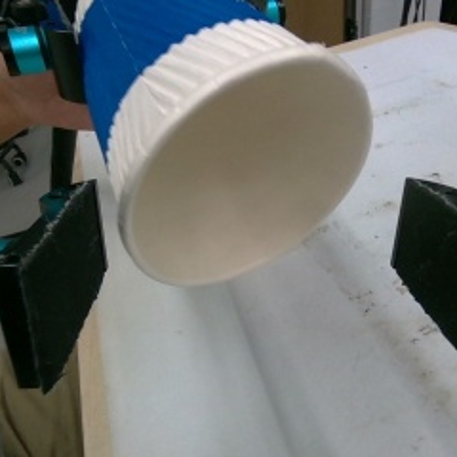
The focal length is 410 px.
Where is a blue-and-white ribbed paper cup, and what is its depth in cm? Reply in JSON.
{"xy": [229, 105], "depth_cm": 8.5}
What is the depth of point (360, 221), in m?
0.280
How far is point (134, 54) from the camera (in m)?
0.100
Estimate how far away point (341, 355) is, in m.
0.204
